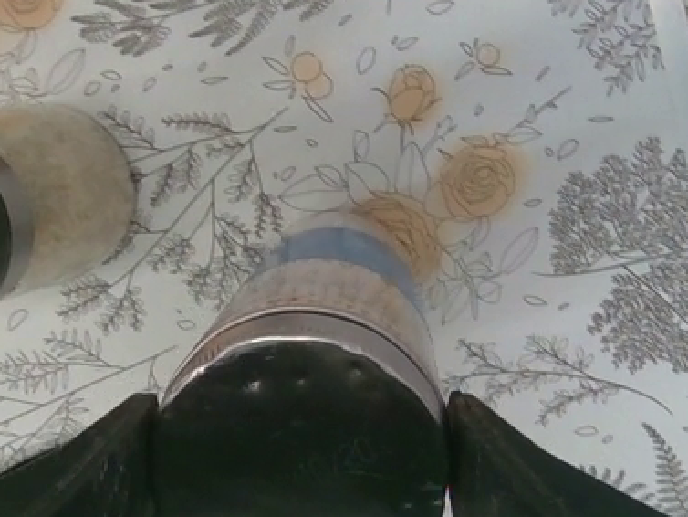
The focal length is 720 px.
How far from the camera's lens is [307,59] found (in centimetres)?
26.1

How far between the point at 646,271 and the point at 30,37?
243 millimetres

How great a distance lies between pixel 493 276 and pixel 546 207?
3.2 centimetres

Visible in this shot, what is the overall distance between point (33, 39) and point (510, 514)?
0.807 ft

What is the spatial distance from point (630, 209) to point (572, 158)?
29mm

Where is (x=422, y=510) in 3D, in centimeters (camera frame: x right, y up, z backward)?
(1.4, -4.5, -12.7)

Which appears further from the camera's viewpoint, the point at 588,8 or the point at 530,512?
the point at 588,8

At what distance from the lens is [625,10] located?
257mm

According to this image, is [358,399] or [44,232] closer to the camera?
[358,399]

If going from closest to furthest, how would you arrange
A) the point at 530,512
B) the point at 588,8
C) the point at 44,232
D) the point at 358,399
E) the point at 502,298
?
the point at 530,512 < the point at 358,399 < the point at 44,232 < the point at 588,8 < the point at 502,298

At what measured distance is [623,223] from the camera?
0.889 feet

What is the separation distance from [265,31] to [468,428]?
18.2cm

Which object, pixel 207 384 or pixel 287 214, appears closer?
pixel 207 384

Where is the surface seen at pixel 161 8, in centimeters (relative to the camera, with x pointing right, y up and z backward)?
(-6.5, 8.8, -25.8)

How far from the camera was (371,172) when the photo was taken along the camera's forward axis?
0.27 metres

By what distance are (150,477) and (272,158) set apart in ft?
0.57

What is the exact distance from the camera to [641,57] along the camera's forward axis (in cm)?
26.0

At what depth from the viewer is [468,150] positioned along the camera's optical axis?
0.27 meters

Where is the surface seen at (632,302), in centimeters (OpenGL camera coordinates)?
(11.0, -1.7, -27.7)

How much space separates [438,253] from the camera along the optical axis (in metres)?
0.27

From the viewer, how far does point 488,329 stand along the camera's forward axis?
280 mm

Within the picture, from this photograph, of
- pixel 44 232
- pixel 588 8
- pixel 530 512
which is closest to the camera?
pixel 530 512

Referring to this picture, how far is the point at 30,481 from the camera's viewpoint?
93 mm
